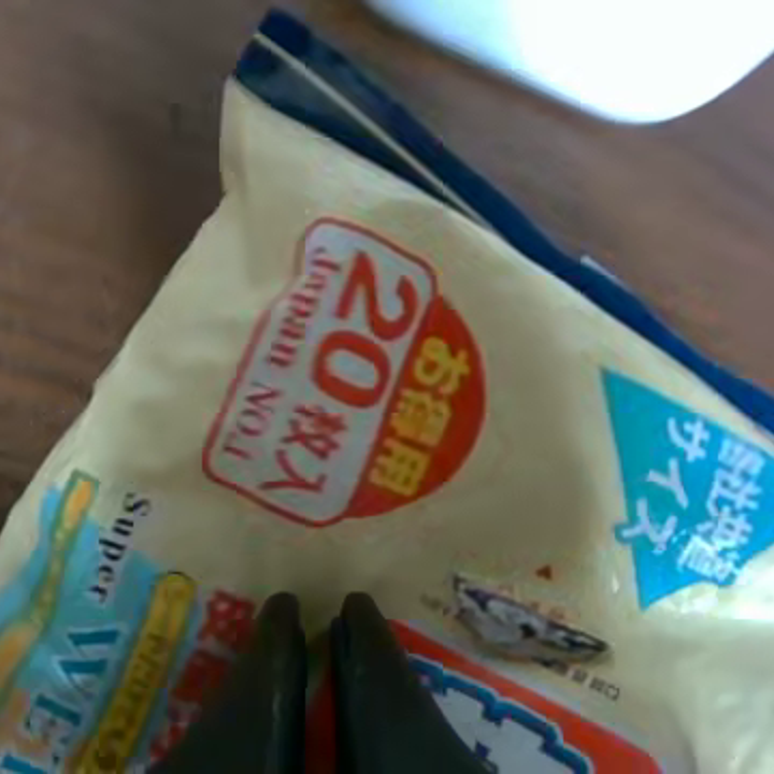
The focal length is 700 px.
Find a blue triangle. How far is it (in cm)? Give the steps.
Position in the image: (719, 497)
Endpoints: (637, 573), (718, 423)
Size in pixels = sqrt((718 - 637)^2 + (573 - 423)^2) = 170 px
Real size: about 2.5 cm
Depth = focal length * real size / size in pixels = 700 * 2.5 / 170 = 10.3 cm
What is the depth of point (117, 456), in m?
0.089
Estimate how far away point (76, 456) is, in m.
0.090
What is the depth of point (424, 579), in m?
0.093
